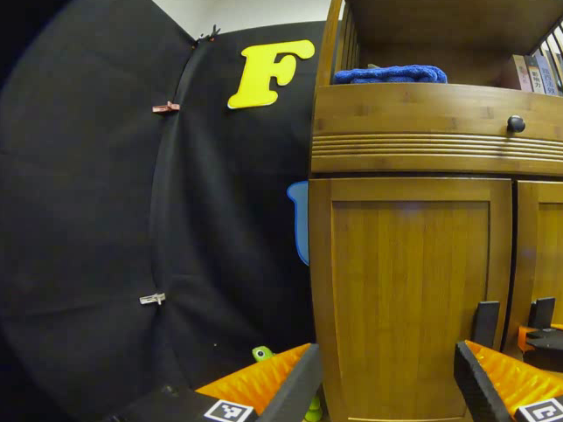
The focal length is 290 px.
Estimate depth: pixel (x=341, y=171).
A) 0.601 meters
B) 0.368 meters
B) 0.368 meters
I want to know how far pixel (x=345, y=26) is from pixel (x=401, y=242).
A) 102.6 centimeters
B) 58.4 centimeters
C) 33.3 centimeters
B) 58.4 centimeters
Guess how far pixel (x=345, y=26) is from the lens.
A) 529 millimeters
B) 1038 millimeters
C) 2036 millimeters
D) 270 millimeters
A) 529 millimeters
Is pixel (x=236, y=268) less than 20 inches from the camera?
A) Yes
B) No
B) No
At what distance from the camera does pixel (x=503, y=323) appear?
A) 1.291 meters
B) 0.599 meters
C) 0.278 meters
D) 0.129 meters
C) 0.278 meters
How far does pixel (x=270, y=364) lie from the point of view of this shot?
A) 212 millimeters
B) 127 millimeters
B) 127 millimeters
